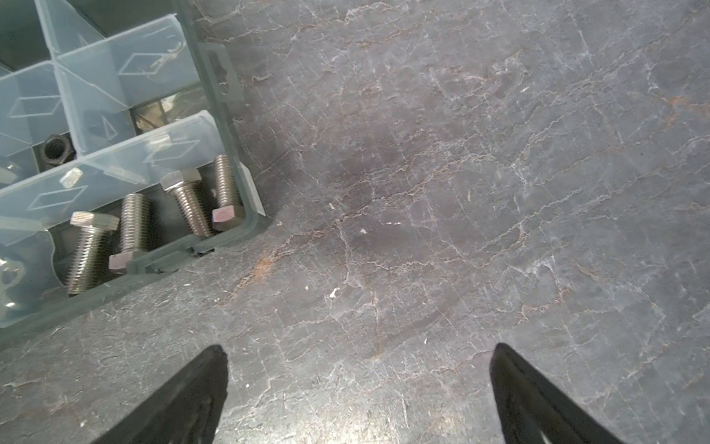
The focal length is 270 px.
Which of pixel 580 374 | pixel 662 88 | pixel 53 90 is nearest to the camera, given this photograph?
pixel 53 90

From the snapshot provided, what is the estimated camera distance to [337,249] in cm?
20.5

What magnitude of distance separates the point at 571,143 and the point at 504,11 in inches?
4.84

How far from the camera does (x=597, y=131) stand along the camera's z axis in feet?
0.715

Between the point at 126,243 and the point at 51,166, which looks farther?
the point at 51,166

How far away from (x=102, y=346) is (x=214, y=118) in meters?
0.170

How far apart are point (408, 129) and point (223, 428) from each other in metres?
0.240

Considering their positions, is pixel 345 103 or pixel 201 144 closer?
pixel 201 144

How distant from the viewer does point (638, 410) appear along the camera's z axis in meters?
0.194

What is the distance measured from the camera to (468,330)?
0.653 ft

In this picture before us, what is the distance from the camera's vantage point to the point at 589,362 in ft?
0.647

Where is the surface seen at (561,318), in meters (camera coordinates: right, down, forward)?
(0.151, 0.065, 0.201)

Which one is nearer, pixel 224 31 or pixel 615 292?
pixel 615 292

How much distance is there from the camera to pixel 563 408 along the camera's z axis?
0.221 feet

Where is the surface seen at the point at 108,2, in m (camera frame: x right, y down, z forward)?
(-0.182, -0.152, 0.197)

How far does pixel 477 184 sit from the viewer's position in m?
0.212

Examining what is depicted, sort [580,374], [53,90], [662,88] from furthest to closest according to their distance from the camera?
1. [662,88]
2. [580,374]
3. [53,90]

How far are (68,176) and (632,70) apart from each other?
1.376ft

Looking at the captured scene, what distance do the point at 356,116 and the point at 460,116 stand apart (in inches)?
3.34

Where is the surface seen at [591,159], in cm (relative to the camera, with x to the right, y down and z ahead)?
(19.1, -4.7, 21.5)

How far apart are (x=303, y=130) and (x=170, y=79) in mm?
103

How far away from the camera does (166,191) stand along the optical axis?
18.4cm

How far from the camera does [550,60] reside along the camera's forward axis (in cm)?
22.5
